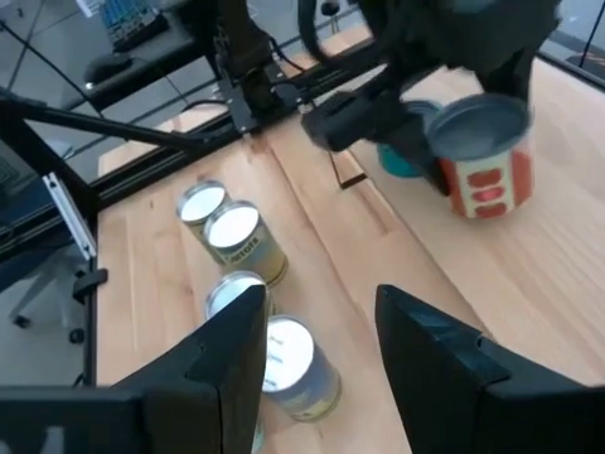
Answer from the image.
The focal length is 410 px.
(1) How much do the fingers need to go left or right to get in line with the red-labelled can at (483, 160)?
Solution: right by 10.9 centimetres
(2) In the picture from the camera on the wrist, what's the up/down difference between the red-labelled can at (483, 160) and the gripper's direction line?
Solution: up by 0.8 centimetres
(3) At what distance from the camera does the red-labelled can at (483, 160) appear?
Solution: 24.9 centimetres
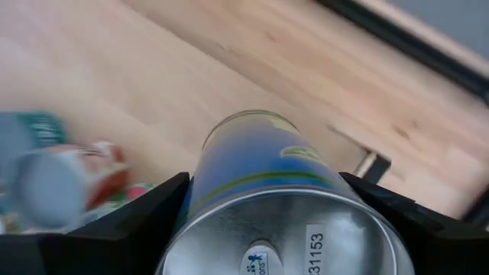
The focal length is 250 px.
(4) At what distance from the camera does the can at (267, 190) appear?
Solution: 5.8 centimetres
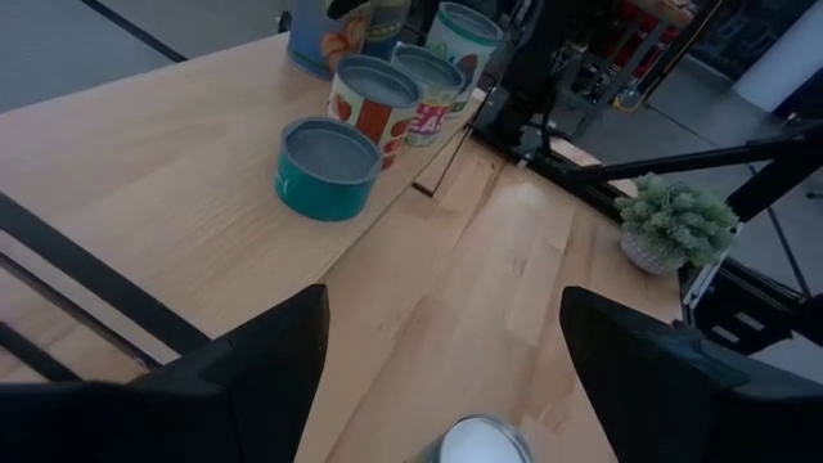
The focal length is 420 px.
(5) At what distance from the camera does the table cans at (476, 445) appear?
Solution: 26.1 centimetres
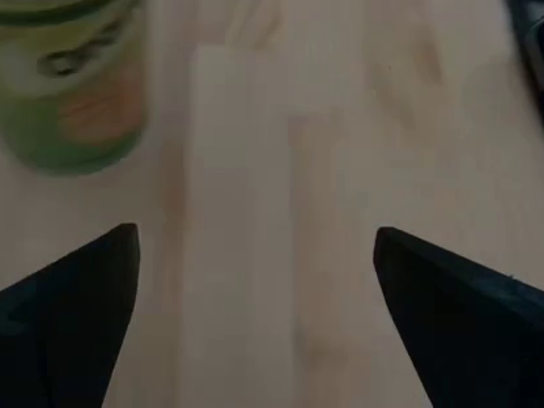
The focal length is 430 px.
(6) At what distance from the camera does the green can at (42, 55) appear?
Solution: 10.7 centimetres
